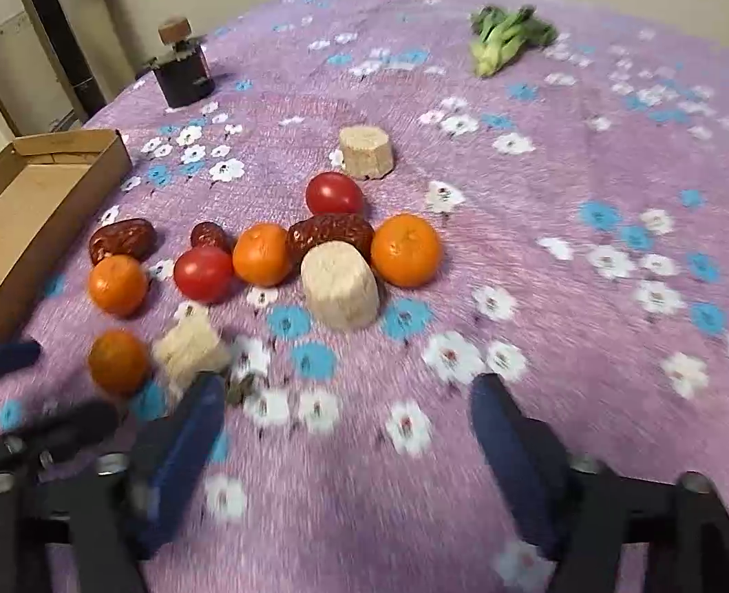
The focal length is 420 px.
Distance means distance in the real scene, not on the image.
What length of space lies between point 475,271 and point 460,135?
12.1 cm

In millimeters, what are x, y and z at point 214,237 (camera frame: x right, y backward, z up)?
(-84, -226, 33)

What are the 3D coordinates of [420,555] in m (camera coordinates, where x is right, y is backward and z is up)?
(0.022, -0.134, -0.096)

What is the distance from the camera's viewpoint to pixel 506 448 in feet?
0.30

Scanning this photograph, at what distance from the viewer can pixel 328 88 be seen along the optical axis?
345mm

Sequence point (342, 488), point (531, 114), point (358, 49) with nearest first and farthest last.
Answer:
point (342, 488), point (531, 114), point (358, 49)

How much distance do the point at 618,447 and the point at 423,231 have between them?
131mm

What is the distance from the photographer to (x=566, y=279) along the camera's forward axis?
0.633 feet

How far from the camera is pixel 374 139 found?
24.8 centimetres

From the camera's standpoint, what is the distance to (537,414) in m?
0.16

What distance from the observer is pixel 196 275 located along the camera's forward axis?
202 mm

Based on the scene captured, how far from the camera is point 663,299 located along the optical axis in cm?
17.7

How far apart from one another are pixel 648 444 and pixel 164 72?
47.9cm

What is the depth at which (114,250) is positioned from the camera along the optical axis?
0.755 feet

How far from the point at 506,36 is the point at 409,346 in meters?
0.32

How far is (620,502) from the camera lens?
66 millimetres

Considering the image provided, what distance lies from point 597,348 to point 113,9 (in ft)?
7.72

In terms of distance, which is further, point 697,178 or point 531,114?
point 531,114

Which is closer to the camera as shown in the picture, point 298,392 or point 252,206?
point 298,392

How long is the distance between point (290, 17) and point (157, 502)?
632 mm

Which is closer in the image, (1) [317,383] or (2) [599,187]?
(1) [317,383]

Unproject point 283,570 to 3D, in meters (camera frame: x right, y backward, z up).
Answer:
(-0.029, -0.136, -0.106)

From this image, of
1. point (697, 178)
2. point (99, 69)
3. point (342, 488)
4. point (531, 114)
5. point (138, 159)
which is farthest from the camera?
point (99, 69)
